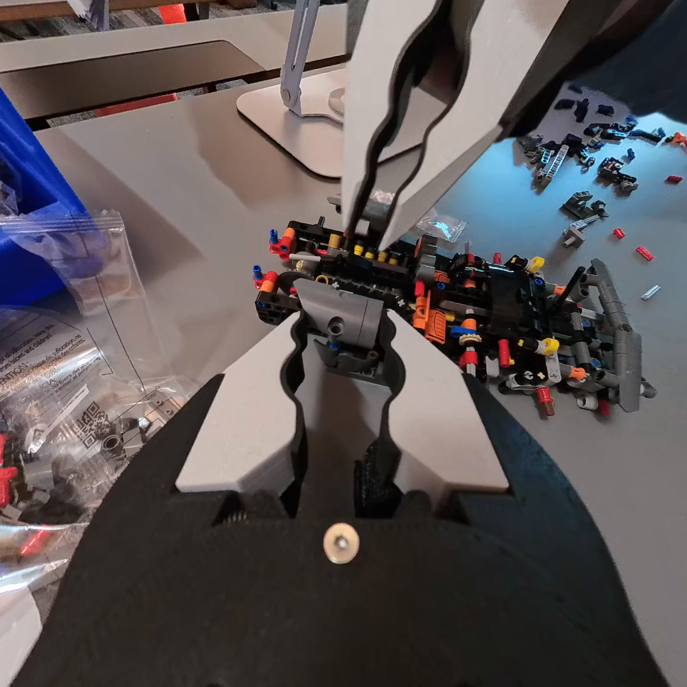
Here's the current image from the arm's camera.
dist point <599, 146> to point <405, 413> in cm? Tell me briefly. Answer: Approximately 48.6 cm.
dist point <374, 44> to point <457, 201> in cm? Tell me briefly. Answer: Approximately 19.4 cm.
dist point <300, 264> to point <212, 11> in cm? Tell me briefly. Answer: Approximately 429.6 cm.
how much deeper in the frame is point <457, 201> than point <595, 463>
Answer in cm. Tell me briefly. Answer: Approximately 10.3 cm.
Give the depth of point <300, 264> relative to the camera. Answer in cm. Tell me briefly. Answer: Depth: 18.9 cm.
